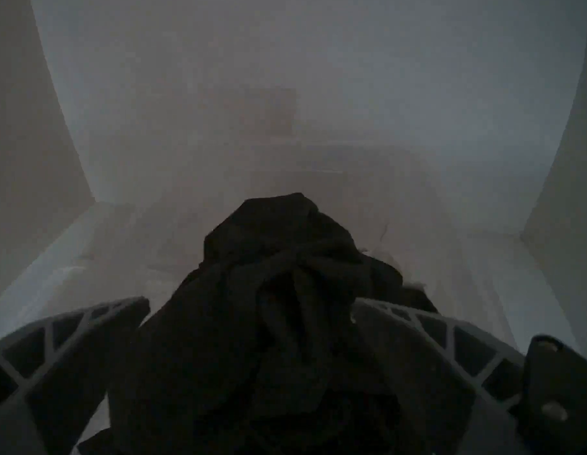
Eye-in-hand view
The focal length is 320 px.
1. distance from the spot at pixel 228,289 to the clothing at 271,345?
That's roughly 5.0 cm.
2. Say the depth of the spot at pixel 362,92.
It's roughly 50.4 cm from the lens.
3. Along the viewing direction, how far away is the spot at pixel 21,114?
It's about 46.7 cm away.
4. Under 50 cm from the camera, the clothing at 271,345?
Yes.
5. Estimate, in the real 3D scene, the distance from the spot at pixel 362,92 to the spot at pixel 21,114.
About 60.8 cm.
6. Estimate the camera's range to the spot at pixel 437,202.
The spot at pixel 437,202 sits about 61.5 cm away.
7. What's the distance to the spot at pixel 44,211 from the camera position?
Roughly 55.3 cm from the viewpoint.
